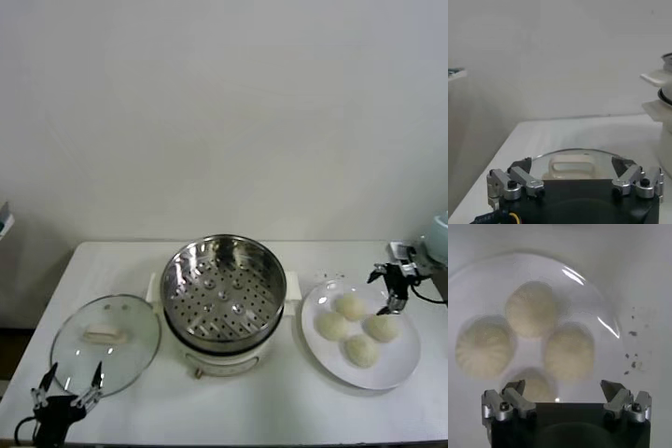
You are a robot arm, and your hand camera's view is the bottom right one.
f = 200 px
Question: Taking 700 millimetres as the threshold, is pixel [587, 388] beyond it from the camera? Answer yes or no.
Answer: no

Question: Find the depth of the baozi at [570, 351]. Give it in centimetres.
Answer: 30.8 centimetres

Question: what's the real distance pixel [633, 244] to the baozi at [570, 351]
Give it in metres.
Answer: 0.220 metres

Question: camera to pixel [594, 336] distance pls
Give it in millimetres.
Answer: 312 millimetres

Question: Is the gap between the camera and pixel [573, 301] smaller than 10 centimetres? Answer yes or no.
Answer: no

